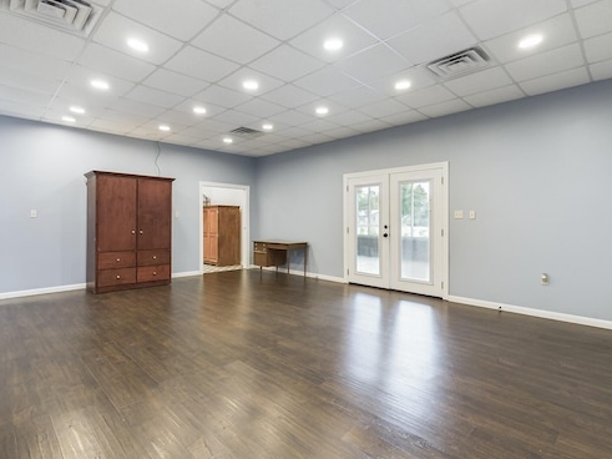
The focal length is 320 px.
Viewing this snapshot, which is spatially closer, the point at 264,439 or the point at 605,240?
the point at 264,439

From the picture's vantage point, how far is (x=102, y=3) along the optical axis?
247cm

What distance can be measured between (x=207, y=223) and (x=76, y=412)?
277 inches

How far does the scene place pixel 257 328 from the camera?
3.80 metres

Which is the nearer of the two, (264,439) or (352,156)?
(264,439)

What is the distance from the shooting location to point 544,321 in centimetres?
420

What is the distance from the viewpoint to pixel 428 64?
11.4ft

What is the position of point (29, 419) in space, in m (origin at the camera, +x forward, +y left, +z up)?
(2.04, 1.75, -1.20)

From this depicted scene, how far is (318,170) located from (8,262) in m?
5.72

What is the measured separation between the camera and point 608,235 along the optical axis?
3.92 metres

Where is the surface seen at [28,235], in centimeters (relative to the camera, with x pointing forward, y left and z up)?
(533, 463, -9)

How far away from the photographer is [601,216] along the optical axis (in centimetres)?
396

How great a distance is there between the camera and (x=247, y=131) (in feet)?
19.7

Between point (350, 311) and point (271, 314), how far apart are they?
43.8 inches

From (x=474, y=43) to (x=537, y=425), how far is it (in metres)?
3.15

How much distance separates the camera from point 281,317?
4236 mm

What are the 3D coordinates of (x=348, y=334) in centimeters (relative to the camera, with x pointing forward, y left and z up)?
(361, -46, -116)

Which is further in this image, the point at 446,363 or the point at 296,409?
the point at 446,363

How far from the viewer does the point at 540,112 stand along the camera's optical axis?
4369 mm

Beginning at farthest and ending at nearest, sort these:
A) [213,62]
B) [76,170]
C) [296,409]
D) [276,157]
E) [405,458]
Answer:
[276,157], [76,170], [213,62], [296,409], [405,458]

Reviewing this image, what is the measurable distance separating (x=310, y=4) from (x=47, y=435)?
3.39 meters

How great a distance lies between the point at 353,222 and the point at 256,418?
4.79m

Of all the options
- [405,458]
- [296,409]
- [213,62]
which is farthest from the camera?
[213,62]
